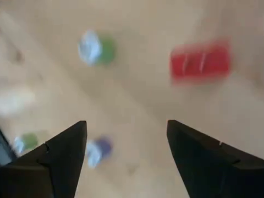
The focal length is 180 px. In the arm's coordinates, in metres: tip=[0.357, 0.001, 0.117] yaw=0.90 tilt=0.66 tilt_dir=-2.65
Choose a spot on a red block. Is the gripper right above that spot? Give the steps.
Red block: pixel (199, 62)
Spot straight below the gripper: (184, 103)
Error right in the image ≈ 0.024 m
Error up in the image ≈ 0.043 m
Image right, in the arm's axes = (cos(yaw), sin(yaw)) = (cos(0.90), sin(0.90)) = (0.622, 0.783)
Image up, in the arm's axes = (-sin(yaw), cos(yaw)) = (-0.783, 0.622)
Move = error right · image right + error up · image up = 0.024 · (0.622, 0.783) + 0.043 · (-0.783, 0.622) = (-0.019, 0.046) m
New position = tip + move = (0.357, 0.001) + (-0.019, 0.046) = (0.338, 0.047) m
Distance to move = √((-0.019)² + 0.046²) = 0.050 m
Lined up (within 0.02 m)? 0.050 ≥ 0.02, so no
